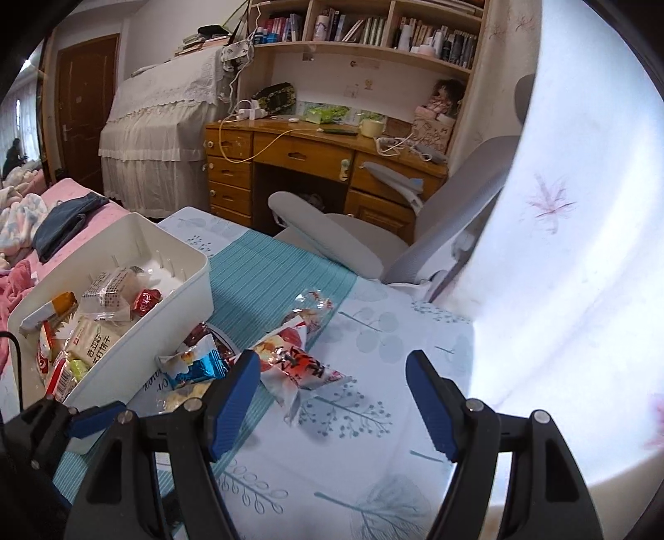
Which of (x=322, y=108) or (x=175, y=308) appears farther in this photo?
(x=322, y=108)

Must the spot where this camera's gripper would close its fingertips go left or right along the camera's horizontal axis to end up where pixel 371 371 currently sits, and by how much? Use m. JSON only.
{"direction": "right", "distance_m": 0.046}

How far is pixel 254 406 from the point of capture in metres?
0.243

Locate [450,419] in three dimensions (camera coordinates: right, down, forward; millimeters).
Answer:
(38, 43, 67)

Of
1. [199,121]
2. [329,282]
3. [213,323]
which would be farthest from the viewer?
[199,121]

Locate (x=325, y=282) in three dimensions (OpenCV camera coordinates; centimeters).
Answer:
(-1.1, -0.6, 39.3)

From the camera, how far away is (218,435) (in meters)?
0.064

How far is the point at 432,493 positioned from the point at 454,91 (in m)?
1.387

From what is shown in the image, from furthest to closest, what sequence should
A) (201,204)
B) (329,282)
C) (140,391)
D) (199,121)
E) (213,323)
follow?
1. (201,204)
2. (199,121)
3. (329,282)
4. (213,323)
5. (140,391)

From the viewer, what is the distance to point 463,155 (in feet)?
2.382

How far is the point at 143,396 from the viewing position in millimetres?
215

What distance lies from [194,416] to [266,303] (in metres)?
0.285

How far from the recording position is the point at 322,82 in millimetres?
1119

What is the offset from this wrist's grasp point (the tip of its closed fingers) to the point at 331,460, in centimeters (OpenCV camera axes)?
(-0.3, 14.0, 8.5)

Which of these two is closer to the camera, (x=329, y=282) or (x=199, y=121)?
(x=329, y=282)

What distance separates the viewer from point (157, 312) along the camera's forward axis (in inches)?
8.25

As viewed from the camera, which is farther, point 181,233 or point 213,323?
point 181,233

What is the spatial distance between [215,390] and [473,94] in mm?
1013

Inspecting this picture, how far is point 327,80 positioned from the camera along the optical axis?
110.6 cm

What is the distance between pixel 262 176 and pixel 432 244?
104.5 cm

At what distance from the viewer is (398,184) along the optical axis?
816 millimetres

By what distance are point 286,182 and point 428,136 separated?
0.835 meters

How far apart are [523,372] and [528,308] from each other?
90 millimetres

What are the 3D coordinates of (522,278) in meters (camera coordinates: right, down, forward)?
(0.242, -0.009, 0.258)

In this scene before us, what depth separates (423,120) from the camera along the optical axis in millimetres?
970

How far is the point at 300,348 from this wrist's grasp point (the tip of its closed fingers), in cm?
14.0

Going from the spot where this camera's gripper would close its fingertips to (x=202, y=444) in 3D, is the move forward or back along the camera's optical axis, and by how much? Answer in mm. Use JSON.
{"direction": "back", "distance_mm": 71}
